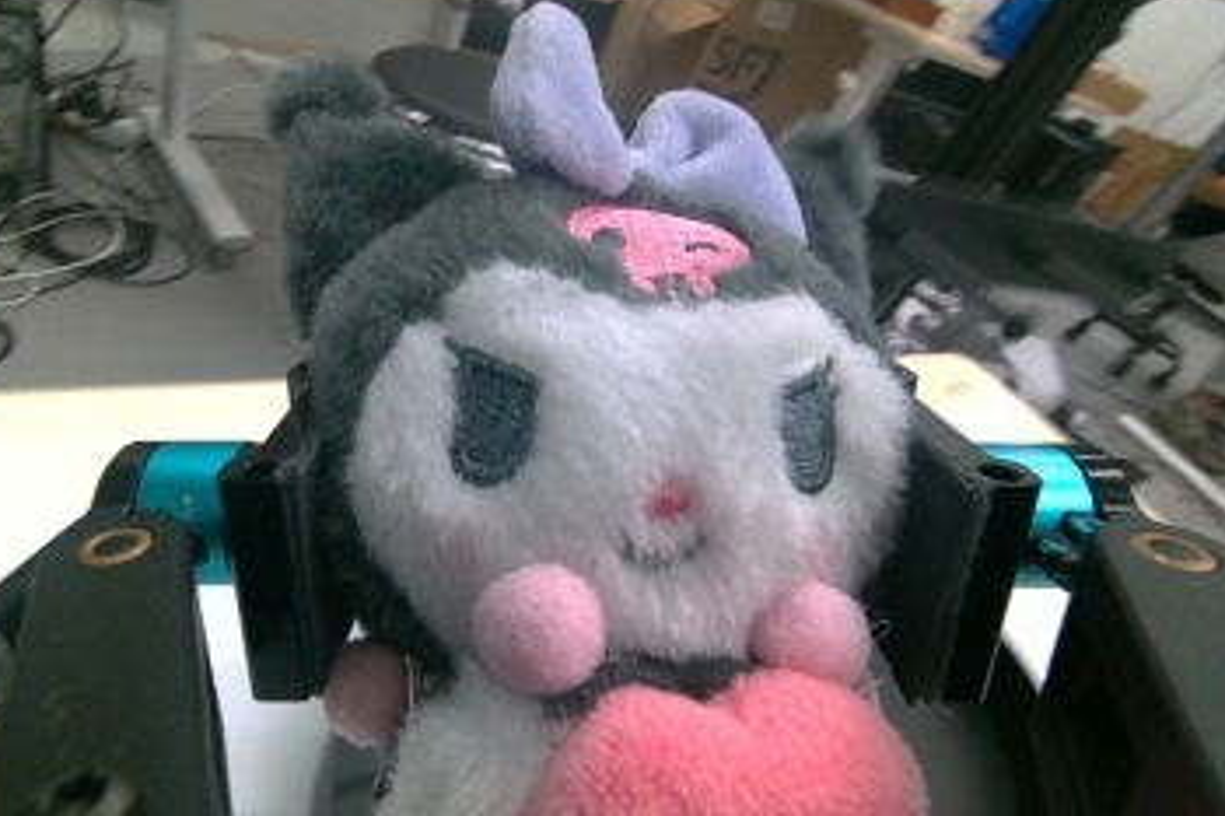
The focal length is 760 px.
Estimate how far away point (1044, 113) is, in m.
1.122
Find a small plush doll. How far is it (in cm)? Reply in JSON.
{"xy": [614, 404], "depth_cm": 7.2}
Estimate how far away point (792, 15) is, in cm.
218.7
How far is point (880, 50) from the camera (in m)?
1.880
